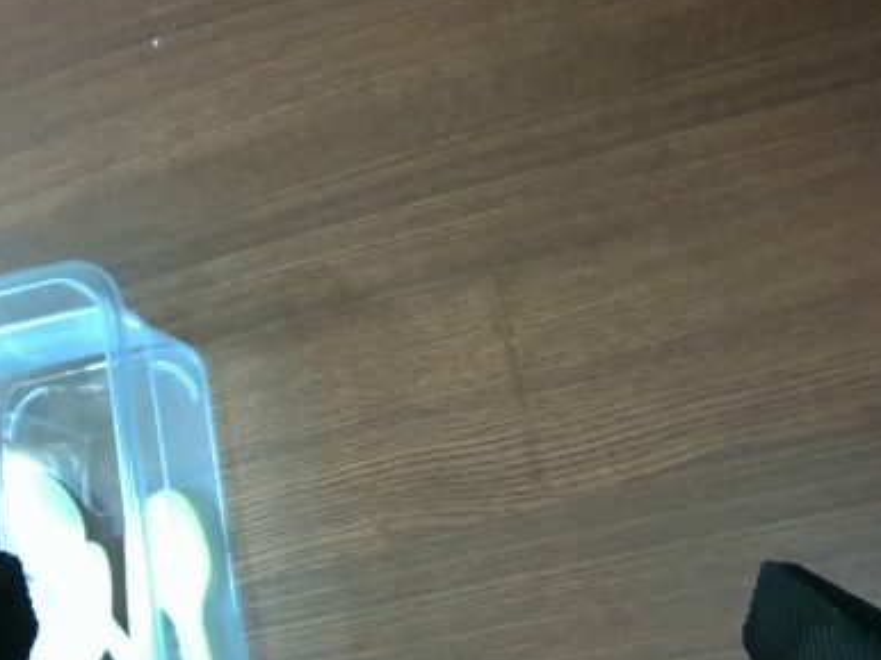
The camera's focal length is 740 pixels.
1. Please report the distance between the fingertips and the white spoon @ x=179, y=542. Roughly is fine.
26 centimetres.
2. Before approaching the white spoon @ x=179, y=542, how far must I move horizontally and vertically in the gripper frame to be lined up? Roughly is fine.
Left 10 centimetres, down 16 centimetres.
